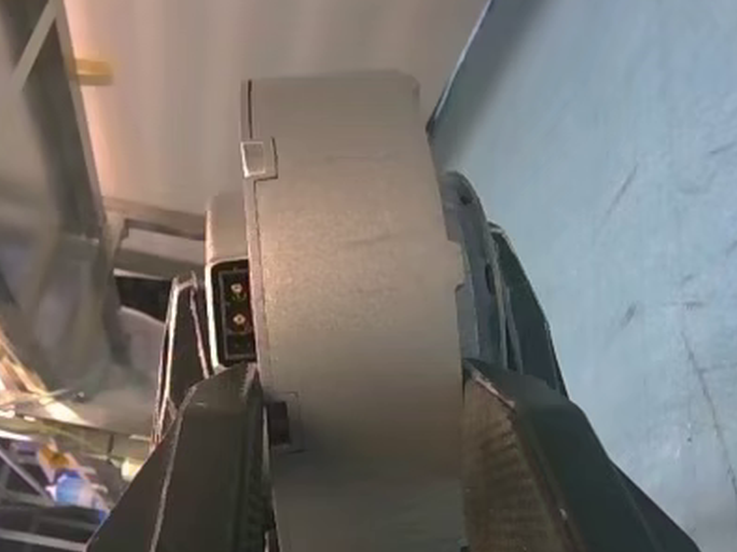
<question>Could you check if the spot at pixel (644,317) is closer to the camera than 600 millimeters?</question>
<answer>yes</answer>
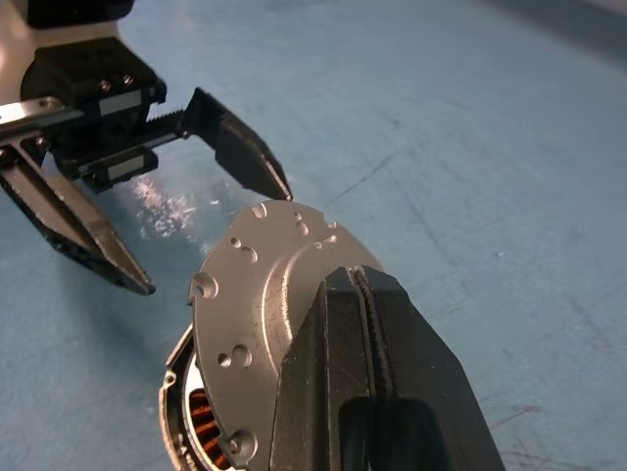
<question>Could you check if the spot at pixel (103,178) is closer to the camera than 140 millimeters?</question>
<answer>no</answer>
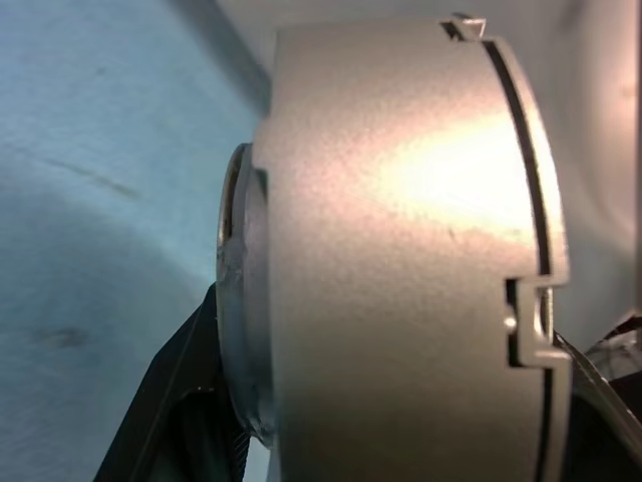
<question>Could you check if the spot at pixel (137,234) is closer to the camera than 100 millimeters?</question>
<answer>no</answer>
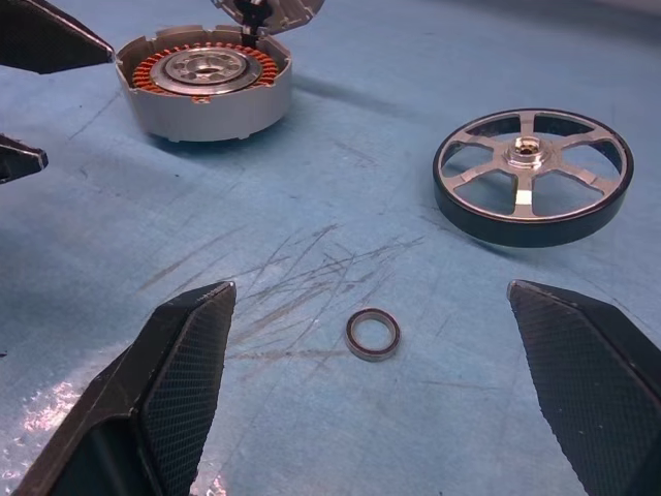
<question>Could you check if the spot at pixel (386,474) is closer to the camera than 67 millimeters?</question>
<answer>no</answer>
